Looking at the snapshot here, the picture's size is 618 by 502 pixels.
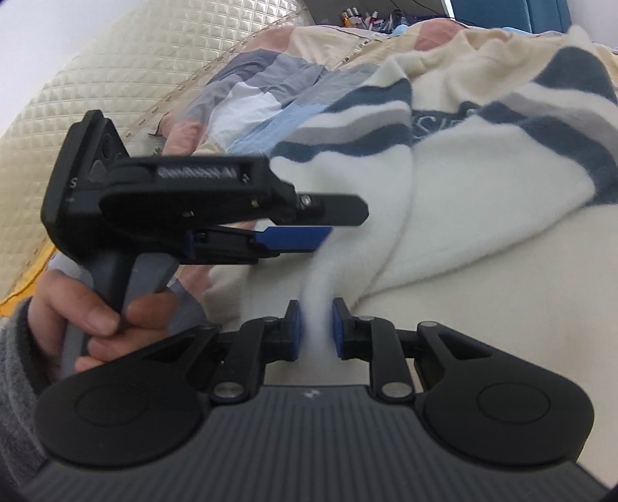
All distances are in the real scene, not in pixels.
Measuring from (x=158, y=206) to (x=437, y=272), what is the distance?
17.3 centimetres

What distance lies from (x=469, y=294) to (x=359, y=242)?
8.4cm

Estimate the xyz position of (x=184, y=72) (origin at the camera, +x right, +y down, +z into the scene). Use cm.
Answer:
(-42.9, -55.8, 77.1)

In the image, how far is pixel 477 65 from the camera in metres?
0.289

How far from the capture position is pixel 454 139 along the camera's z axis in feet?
0.790

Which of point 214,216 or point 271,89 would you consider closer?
point 214,216

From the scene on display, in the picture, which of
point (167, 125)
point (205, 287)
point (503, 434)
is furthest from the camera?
point (167, 125)

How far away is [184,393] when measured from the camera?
52mm

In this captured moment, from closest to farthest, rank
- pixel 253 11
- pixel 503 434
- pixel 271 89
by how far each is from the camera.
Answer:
pixel 503 434 < pixel 271 89 < pixel 253 11

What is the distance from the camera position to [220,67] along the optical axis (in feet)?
2.700

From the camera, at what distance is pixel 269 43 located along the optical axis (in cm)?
70.2

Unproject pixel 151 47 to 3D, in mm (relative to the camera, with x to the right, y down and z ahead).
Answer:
(-528, -629, 669)

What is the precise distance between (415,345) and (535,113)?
0.267 metres

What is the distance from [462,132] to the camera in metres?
0.240

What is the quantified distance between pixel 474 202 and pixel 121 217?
0.766 feet

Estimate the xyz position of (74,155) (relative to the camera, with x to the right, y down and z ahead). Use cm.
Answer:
(-12.4, -4.4, 10.6)

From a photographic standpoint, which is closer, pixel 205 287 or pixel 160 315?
pixel 160 315

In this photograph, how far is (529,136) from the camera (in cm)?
19.0

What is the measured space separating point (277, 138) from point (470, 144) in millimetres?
330

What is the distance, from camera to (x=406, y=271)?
19.2cm

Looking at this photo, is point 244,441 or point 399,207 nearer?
point 244,441

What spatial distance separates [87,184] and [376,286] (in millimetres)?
188

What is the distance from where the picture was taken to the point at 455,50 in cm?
35.1
